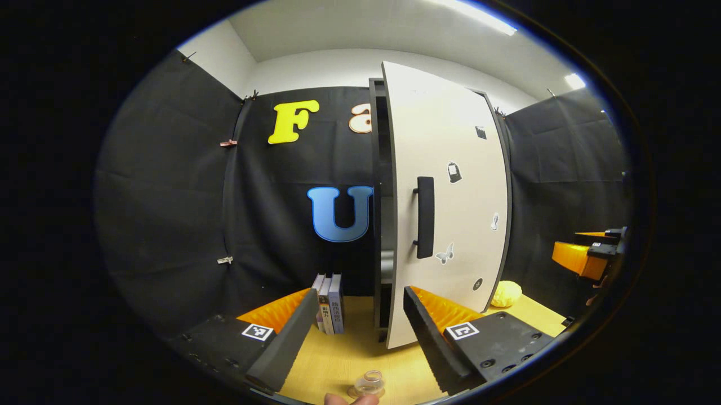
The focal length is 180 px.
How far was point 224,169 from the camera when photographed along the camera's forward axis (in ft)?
2.556

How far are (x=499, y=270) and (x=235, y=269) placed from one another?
1.210 meters

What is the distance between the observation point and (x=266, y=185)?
852 mm

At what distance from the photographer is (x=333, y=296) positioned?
488mm

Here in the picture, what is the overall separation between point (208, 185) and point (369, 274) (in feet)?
3.260

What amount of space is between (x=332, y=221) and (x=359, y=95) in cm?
84.6

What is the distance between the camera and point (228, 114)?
0.726m

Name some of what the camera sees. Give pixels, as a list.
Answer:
- table [338,360]
- bottle [367,383]
- cabinet door [445,202]

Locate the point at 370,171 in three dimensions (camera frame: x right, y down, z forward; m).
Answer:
(0.057, -0.184, 0.884)

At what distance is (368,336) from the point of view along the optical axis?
50.3cm

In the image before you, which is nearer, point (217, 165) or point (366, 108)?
point (217, 165)

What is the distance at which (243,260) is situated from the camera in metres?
0.808

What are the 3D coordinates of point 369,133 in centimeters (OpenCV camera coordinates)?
(5.5, -43.6, 90.0)

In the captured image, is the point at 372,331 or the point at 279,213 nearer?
the point at 372,331

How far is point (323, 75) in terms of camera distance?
0.891m

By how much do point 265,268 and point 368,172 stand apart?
0.814 m

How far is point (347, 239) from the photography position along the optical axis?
86.7cm

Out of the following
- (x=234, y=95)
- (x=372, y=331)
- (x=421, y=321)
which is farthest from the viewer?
(x=234, y=95)
